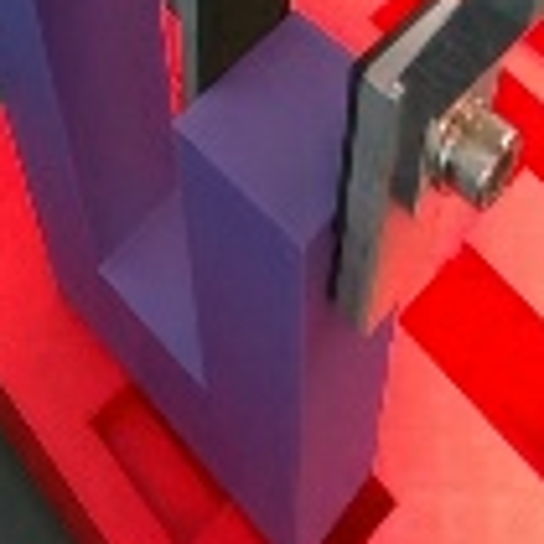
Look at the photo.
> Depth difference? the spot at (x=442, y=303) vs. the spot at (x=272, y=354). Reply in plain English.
Estimated 13 cm.
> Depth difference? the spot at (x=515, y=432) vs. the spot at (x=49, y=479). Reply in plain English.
Estimated 4 cm.
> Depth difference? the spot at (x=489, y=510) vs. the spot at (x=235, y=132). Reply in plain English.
Estimated 8 cm.
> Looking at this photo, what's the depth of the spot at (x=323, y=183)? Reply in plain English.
Estimated at 14 cm.
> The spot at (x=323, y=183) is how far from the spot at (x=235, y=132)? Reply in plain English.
Looks like 2 cm.
